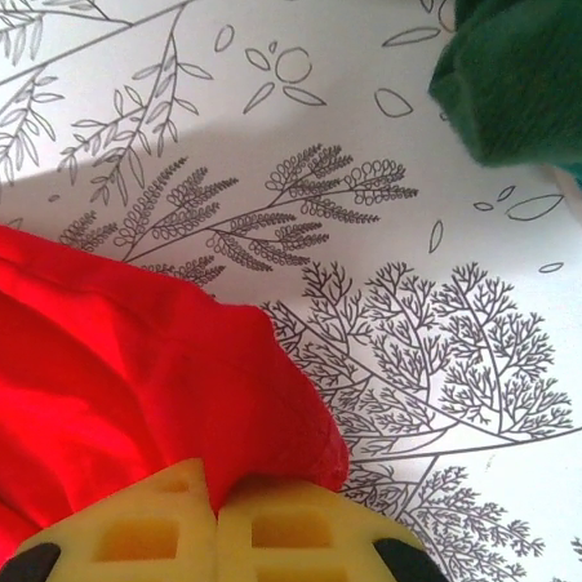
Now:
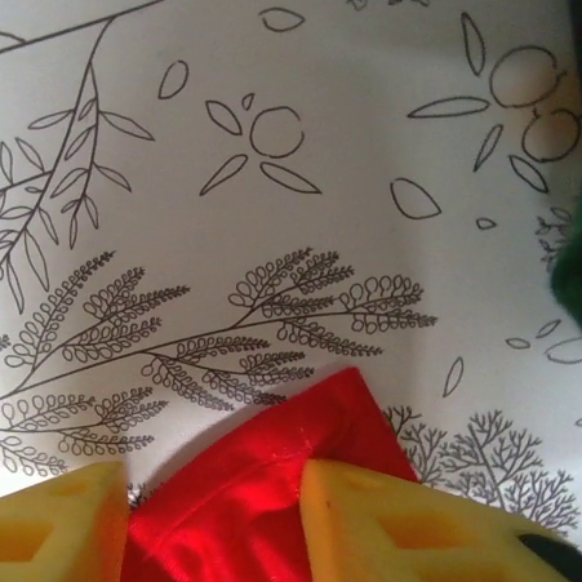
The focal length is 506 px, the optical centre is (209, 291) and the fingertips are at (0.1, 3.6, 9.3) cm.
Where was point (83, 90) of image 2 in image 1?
[167, 51]
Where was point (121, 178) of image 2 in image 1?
[192, 106]
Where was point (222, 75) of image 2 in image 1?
[255, 31]
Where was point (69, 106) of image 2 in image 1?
[158, 62]
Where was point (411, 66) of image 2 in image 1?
[382, 11]
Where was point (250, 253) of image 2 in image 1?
[279, 151]
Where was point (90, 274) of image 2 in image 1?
[171, 174]
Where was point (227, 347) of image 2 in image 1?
[266, 222]
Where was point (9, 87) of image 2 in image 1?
[121, 54]
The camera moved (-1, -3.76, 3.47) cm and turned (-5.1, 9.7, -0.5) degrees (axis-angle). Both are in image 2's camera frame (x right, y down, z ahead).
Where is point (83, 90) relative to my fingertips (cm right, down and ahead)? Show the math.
Same point in image 1: (167, 51)
Lens distortion: small
Corrected for the turn = (167, 51) rotated by (5.1, -9.7, 0.5) degrees = (77, -16)
Parallax in y = -16 - 90 = -106 px
Pixels from centre = -16 - 291 = -307 px
Depth = (focal length × move down - pixels from centre × move ahead) / parallax = (506 × (-3.76) - (-307) × 3.47) / (-106) = (-1902.56 - (-1065.29)) / (-106) = -837.27 / (-106) = 7.9 cm
Right of the camera = (x - centre x) × depth / focal length = (83 - 209) × 7.9 / 506 = -2.0 cm
Down from the camera = (y - centre y) × depth / focal length = (90 - 291) × 7.9 / 506 = -3.1 cm
From the fingertips = (right, down, depth) - fingertips = (-2.0, -3.1, 7.9) - (0.1, 3.6, 9.3) = (-2.1, -6.7, -1.4) cm
Between the fingers? no
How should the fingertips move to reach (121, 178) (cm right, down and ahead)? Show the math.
Same point in image 1: (192, 106)
Lens distortion: small
Corrected for the turn = (192, 106) rotated by (5.1, -9.7, 0.5) degrees = (104, 48)
Parallax in y = 48 - 178 = -130 px
Pixels from centre = 48 - 291 = -243 px
Depth = (focal length × move down - pixels from centre × move ahead) / parallax = (506 × (-3.76) - (-243) × 3.47) / (-130) = (-1902.56 - (-843.21)) / (-130) = -1059.35 / (-130) = 8.1 cm
Right of the camera = (x - centre x) × depth / focal length = (121 - 209) × 8.1 / 506 = -1.4 cm
Down from the camera = (y - centre y) × depth / focal length = (178 - 291) × 8.1 / 506 = -1.8 cm
From the fingertips = (right, down, depth) - fingertips = (-1.4, -1.8, 8.1) - (0.1, 3.6, 9.3) = (-1.5, -5.4, -1.2) cm
Between the fingers? no
